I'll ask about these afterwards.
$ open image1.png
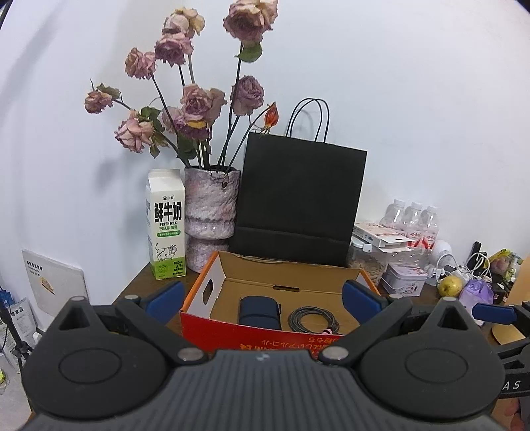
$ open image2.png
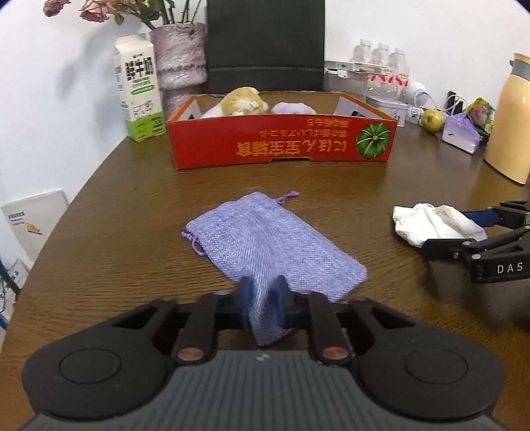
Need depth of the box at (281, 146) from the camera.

Roughly 12.7 inches from the viewpoint.

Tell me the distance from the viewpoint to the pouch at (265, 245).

Approximately 7.9 inches.

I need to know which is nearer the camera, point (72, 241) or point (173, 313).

Point (173, 313) is nearer.

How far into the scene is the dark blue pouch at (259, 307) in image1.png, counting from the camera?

Depth: 16.5 inches.

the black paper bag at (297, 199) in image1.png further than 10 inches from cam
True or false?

True

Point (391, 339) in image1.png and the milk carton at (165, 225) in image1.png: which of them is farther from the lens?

That's the milk carton at (165, 225) in image1.png.

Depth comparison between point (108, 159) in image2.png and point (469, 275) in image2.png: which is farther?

Farther: point (108, 159) in image2.png

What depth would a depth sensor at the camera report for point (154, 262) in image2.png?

Looks like 7.7 inches.

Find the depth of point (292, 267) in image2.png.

Its depth is about 7.2 inches.

